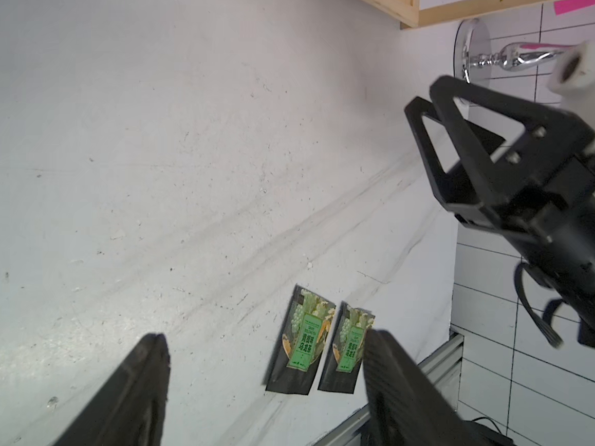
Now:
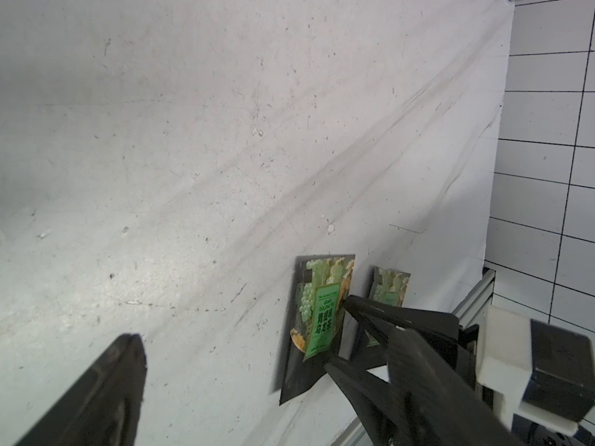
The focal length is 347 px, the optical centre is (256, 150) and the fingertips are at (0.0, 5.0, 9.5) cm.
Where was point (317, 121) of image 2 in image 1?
[303, 186]
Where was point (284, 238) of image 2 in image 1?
[276, 266]
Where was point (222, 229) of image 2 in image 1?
[235, 252]
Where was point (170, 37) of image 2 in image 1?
[218, 131]
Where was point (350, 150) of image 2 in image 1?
[326, 209]
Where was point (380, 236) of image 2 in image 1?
[350, 279]
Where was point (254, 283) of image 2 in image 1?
[253, 295]
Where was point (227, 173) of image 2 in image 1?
[242, 215]
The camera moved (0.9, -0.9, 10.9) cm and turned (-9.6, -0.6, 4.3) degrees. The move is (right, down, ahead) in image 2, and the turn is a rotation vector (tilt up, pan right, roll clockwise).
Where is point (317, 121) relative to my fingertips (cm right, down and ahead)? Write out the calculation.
In image 1: (303, 186)
Lens distortion: small
With the camera's turn undone = (303, 186) rotated by (9.6, 0.6, -4.3) degrees = (307, 124)
Shift in x = 307 − 317 = -10 px
Pixels from centre = 307 − 256 = 51 px
Depth = (focal length × move right − pixels from centre × move ahead) ÷ shift = (347 × 0.9 − 51 × 10.9) ÷ (-10) = (312.3 − 555.9) ÷ (-10) = -243.6 ÷ (-10) = 24.4 cm
Right of the camera = (x − centre x) × depth ÷ focal length = (317 − 256) × 24.4 ÷ 347 = 4.3 cm
Down from the camera = (y − centre y) × depth ÷ focal length = (121 − 150) × 24.4 ÷ 347 = -2.0 cm
Offset = (right, down, depth) − fingertips = (4.3, -2.0, 24.4) − (0.0, 5.0, 9.5) = (4.3, -7.0, 14.9) cm
Between the fingers? no
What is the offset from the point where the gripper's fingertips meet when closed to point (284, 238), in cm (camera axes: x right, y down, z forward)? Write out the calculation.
In image 1: (276, 266)
Lens distortion: small, but non-square pixels can throw off triangulation
Depth ≈ 22.5 cm
Right of the camera ≈ 1.8 cm
Down from the camera ≈ 5.3 cm
Offset = (right, down, depth) − fingertips = (1.8, 5.3, 22.5) − (0.0, 5.0, 9.5) = (1.8, 0.3, 13.0) cm
Between the fingers? no
